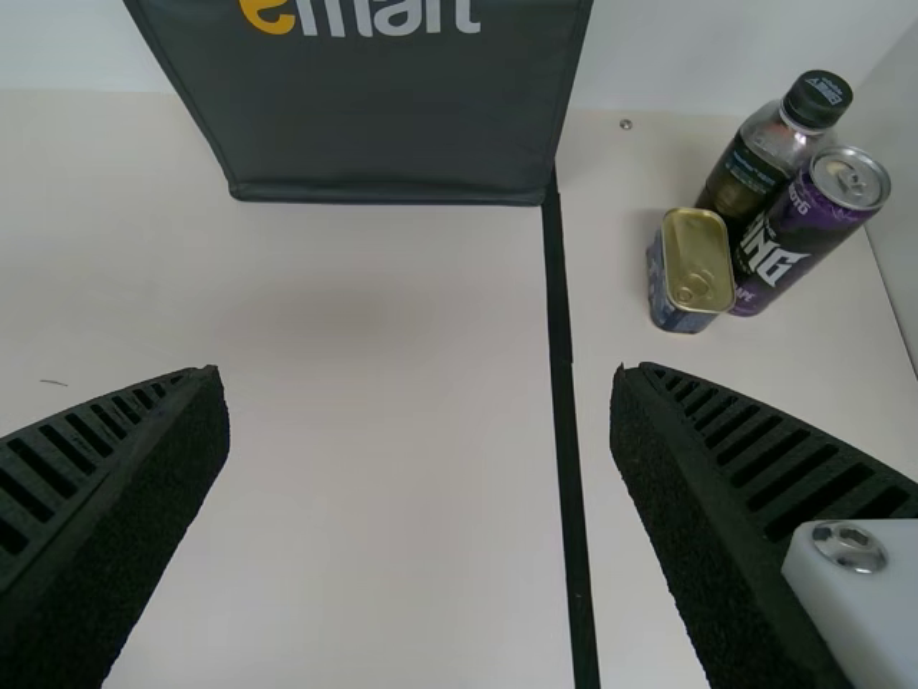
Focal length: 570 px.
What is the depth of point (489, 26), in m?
0.36
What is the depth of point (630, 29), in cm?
51.4
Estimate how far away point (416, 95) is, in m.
0.41
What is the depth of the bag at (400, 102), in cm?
43.0
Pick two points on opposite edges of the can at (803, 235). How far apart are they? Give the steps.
Real size: about 5.2 cm
Edges: (773, 205), (824, 256)
Size in pixels = sqrt((824 - 773)^2 + (256 - 205)^2) = 72 px
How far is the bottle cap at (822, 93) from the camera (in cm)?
39.0
